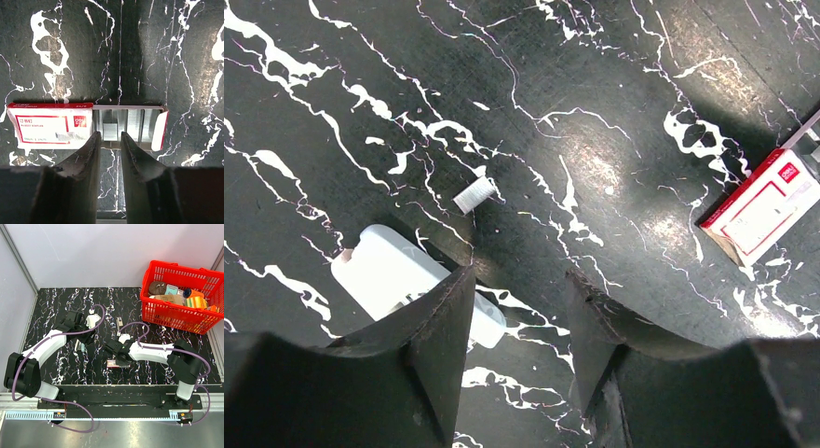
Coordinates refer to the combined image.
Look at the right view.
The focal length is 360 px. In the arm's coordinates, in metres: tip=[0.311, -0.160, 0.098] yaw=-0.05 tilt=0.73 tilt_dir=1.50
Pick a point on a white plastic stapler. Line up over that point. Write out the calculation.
White plastic stapler: at (378, 275)
Spot straight below the gripper: (517, 238)
Error right in the picture ~ -0.080 m
Error up in the picture ~ -0.018 m
Picture right, in the arm's axes = (cos(yaw), sin(yaw)) = (cos(-0.05), sin(-0.05)) = (0.999, -0.050)
Picture up, in the arm's axes = (-sin(yaw), cos(yaw)) = (0.050, 0.999)
Move = error right * picture right + error up * picture up = -0.080 * (0.999, -0.050) + (-0.018) * (0.050, 0.999) = (-0.081, -0.014) m
Target = tip + move = (0.311, -0.160) + (-0.081, -0.014) = (0.230, -0.174) m
Distance to move = sqrt((-0.081)**2 + (-0.014)**2) = 0.082 m
Lined up before the move (within 0.02 m)? 0.082 >= 0.02, so no
